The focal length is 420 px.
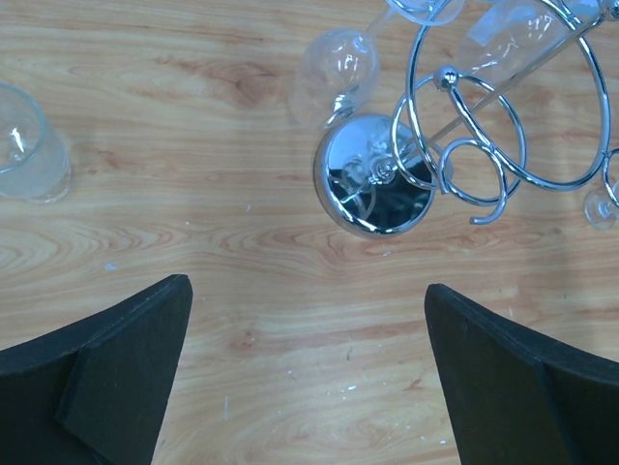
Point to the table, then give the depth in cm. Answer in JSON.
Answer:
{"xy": [278, 329], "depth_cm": 42.8}

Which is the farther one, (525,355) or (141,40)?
(141,40)

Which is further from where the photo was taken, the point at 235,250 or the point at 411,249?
the point at 411,249

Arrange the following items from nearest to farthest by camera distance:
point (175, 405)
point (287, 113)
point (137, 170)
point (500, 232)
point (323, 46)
1. point (323, 46)
2. point (175, 405)
3. point (137, 170)
4. point (287, 113)
5. point (500, 232)

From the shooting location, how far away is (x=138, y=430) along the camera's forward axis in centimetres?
10.6

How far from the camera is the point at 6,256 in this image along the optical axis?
37.0cm

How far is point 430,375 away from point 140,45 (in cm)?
47.8

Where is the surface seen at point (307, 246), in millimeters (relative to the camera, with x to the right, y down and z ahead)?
(-3, 15, 453)

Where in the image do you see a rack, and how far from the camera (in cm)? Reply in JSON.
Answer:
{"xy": [355, 199], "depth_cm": 45.7}

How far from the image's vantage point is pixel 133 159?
41.6 cm

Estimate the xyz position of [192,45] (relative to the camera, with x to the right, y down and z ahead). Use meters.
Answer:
(-0.127, -0.204, 0.454)

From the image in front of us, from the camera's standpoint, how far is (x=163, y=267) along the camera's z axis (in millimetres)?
407

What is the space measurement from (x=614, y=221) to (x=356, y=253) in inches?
15.84

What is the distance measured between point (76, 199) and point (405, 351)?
1.228 ft

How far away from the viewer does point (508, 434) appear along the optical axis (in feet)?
0.284

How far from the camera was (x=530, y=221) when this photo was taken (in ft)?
1.797

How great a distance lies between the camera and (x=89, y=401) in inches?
3.23

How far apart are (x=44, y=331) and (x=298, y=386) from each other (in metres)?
0.243

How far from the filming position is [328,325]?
0.445m
